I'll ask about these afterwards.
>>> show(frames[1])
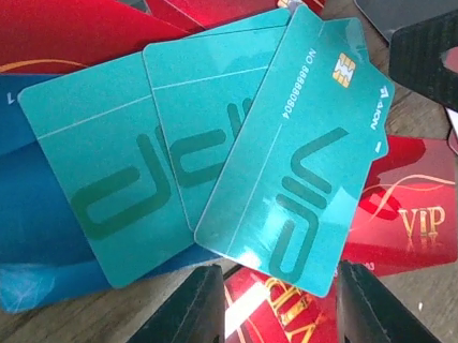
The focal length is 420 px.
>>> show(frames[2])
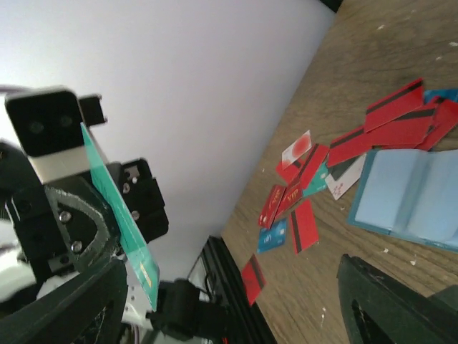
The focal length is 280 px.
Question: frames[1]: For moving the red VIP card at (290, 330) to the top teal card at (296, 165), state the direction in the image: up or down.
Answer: Up

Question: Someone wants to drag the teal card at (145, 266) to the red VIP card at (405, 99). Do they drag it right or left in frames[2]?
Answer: Right

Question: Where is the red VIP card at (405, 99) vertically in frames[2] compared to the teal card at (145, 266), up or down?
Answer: Up

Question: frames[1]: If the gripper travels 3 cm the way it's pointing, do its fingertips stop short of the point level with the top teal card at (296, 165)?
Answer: Yep

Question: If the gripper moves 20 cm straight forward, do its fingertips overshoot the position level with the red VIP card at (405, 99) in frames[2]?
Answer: Nope

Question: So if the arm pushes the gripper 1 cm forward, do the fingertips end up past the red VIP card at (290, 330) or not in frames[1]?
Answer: Nope

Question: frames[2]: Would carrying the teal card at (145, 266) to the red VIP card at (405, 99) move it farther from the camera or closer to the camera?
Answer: Farther

